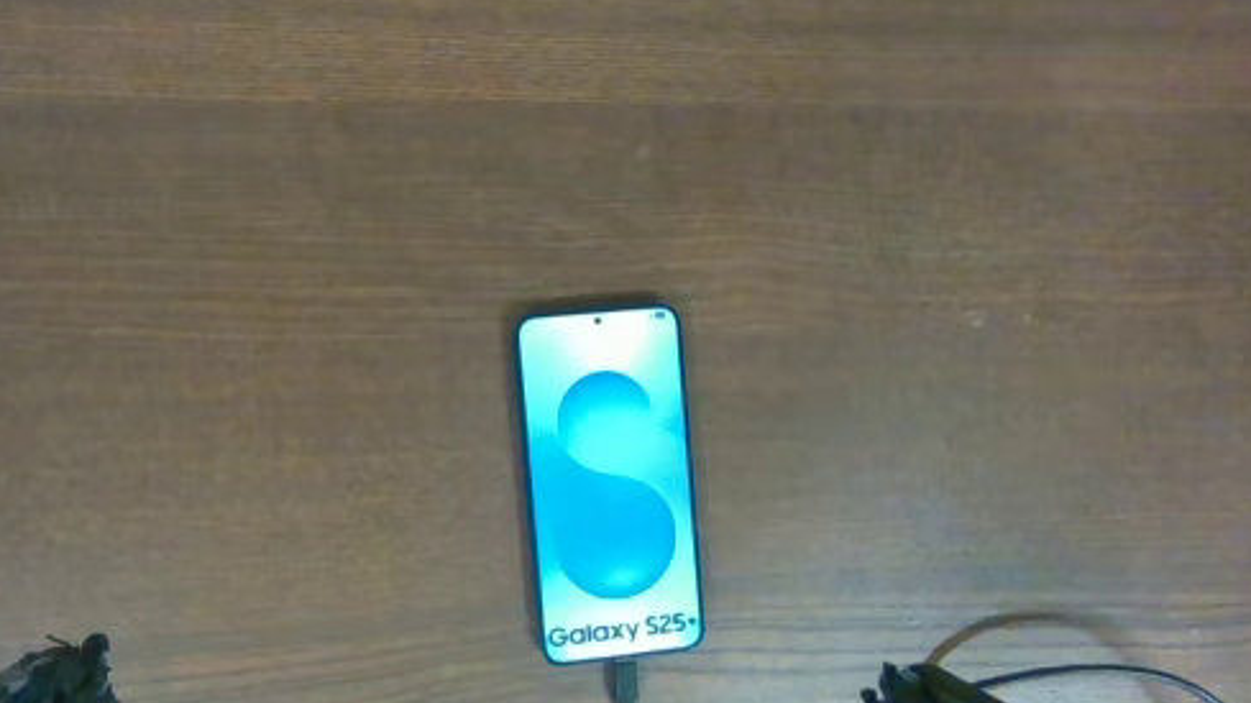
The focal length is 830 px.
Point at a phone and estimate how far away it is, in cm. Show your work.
Pixel: (599, 356)
Endpoints: (597, 309), (623, 656)
Span in pixels = sqrt((623 - 597)^2 + (656 - 309)^2) = 348 px
Physical span: about 15.8 cm
Distance from the camera = focal length * physical span / span in pixels = 830 * 15.8 / 348 = 37.7 cm
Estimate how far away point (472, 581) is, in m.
0.38
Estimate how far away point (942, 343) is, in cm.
40.6
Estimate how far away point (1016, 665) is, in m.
0.41
